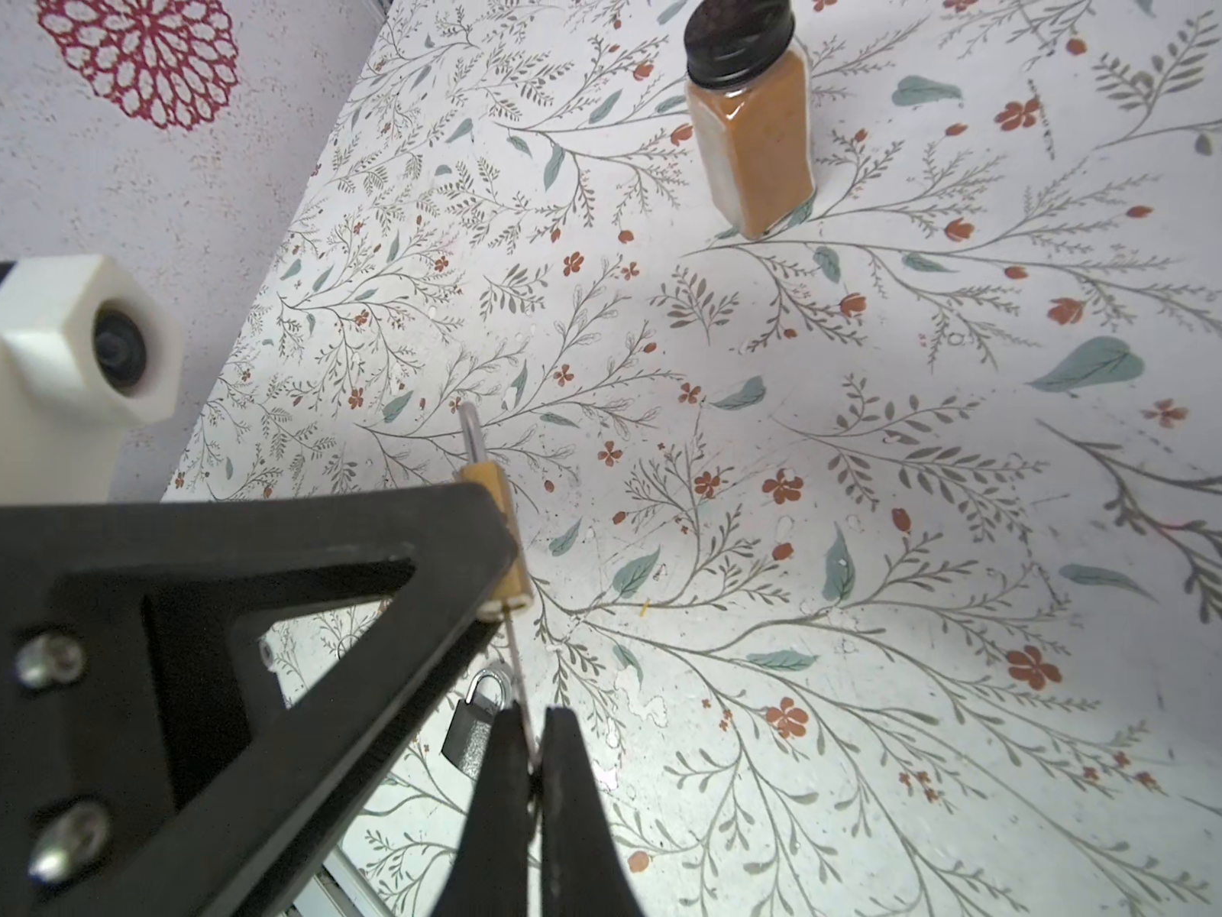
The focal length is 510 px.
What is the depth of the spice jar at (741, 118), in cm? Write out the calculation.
Physical span ≈ 5.2 cm
Opposite edges: (693, 121), (808, 115)
Apparent span = √((808 - 693)² + (121 - 115)²) = 115 px
Distance from the camera = focal length · physical span / apparent span = 510 · 5.2 / 115 = 23.1 cm
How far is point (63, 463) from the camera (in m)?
0.116
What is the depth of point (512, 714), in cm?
8.8
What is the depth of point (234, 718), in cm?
10.0
